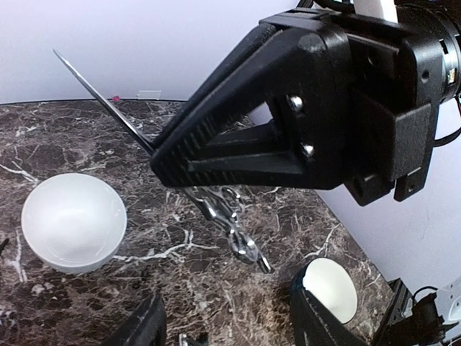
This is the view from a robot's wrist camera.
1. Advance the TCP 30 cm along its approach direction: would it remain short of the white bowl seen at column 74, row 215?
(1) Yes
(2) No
(2)
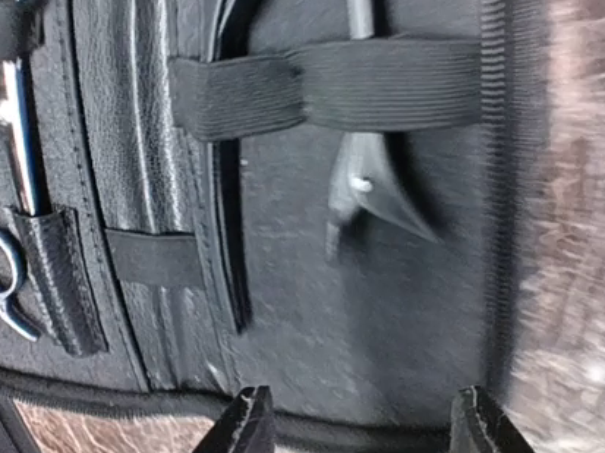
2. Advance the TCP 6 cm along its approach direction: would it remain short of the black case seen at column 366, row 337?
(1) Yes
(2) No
(2)
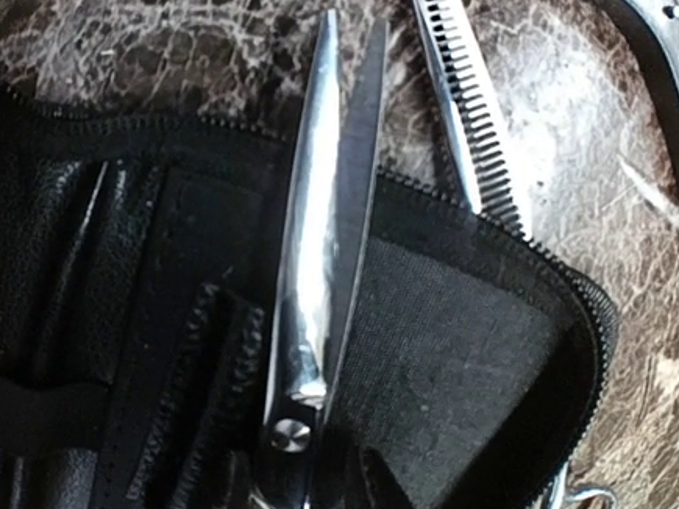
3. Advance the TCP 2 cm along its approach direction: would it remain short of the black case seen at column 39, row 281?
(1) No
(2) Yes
(1)
